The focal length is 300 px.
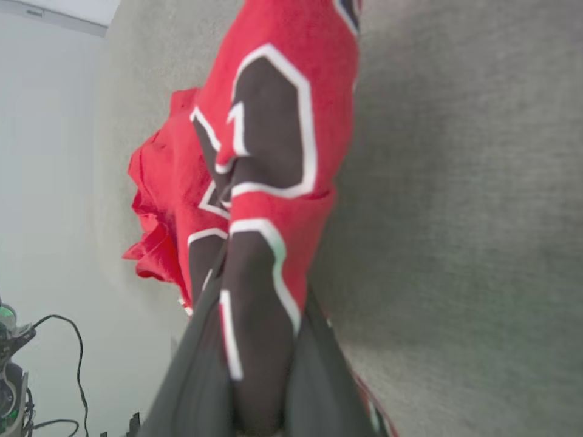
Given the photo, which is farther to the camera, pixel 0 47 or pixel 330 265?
pixel 0 47

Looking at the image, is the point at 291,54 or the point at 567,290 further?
the point at 567,290

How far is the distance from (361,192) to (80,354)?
1.012 metres

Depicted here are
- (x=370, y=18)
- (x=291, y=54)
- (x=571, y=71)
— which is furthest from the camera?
(x=370, y=18)

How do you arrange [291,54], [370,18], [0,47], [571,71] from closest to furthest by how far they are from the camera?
1. [291,54]
2. [571,71]
3. [370,18]
4. [0,47]

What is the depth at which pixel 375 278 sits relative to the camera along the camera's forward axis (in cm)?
14.1

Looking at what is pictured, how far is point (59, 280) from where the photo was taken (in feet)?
2.405

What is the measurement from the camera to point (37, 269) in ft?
2.274

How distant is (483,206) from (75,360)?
1.063 m

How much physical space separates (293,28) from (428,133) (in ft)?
0.243

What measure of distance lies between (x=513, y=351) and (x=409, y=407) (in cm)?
5.4

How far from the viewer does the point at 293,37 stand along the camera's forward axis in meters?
0.069

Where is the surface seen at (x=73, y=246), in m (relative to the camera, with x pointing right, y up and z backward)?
(-0.596, -0.078, -0.741)

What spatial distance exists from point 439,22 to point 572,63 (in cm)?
4.6

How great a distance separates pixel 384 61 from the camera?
0.428 feet

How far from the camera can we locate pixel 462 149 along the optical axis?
0.373ft

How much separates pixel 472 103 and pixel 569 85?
0.026 m

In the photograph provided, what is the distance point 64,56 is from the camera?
701 millimetres

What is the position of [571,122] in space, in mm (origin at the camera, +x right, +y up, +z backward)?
(83, 29, -94)

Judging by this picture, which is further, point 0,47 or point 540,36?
point 0,47

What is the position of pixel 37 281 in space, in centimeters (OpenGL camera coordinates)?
(-66.8, -16.8, -69.6)

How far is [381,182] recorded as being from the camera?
13.4 centimetres

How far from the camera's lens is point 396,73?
128 millimetres
